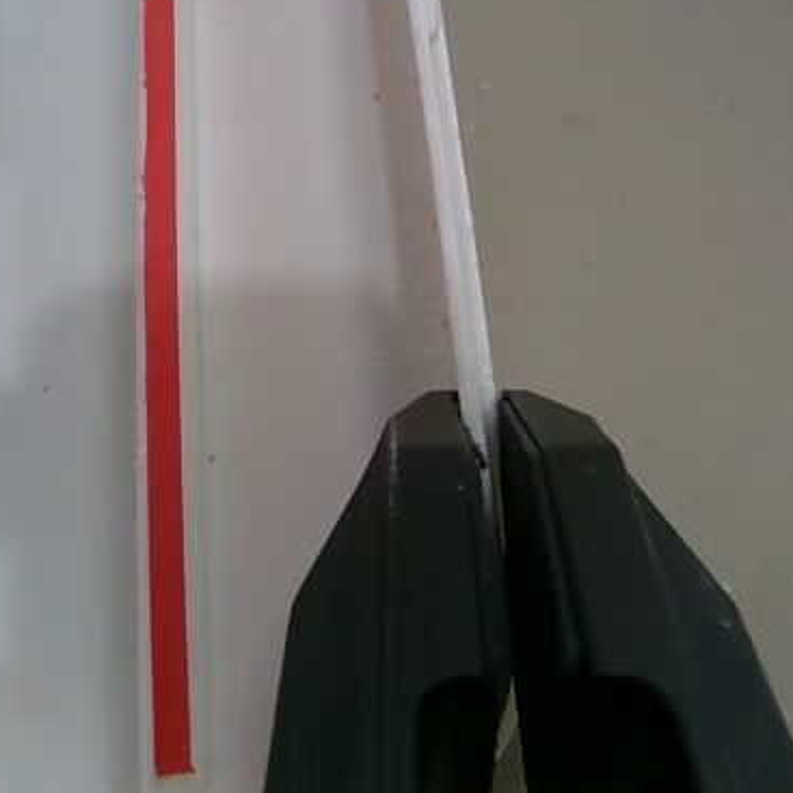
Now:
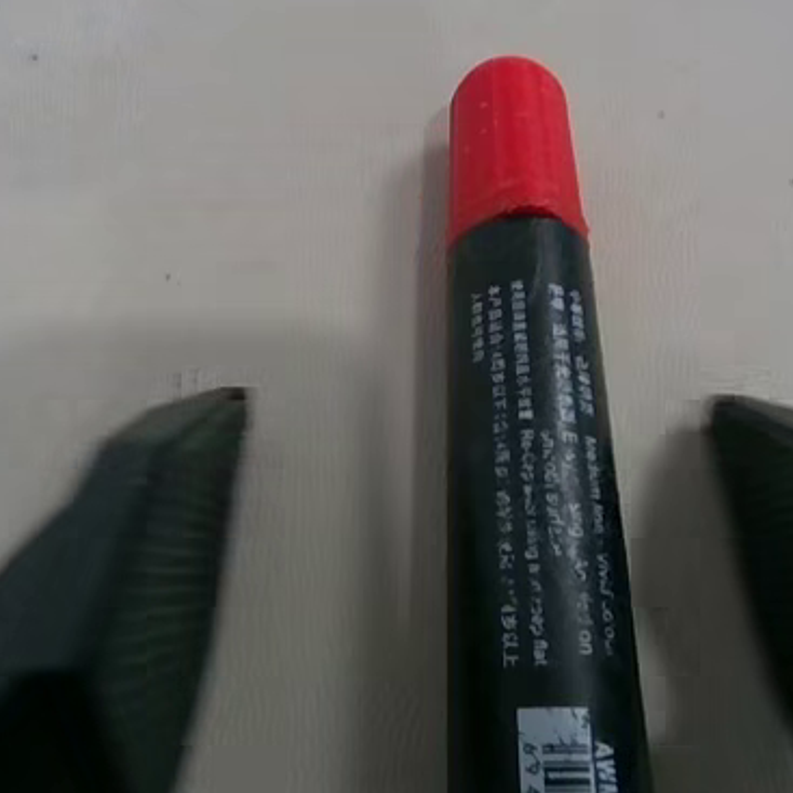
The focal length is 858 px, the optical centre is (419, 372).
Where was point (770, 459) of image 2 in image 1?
on the gripper
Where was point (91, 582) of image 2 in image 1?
on the gripper
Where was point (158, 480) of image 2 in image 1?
on the gripper
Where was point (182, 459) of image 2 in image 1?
on the gripper
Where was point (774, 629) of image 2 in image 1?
on the gripper
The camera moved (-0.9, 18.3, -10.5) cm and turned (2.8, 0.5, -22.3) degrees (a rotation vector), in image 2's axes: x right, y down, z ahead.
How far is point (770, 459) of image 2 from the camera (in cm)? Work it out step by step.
Match in image 1: it moves with the camera, so can't triangulate
Depth by eye ≈ 8.8 cm
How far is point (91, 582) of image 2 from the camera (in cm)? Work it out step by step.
Match in image 1: it moves with the camera, so can't triangulate
Depth by eye ≈ 6.3 cm
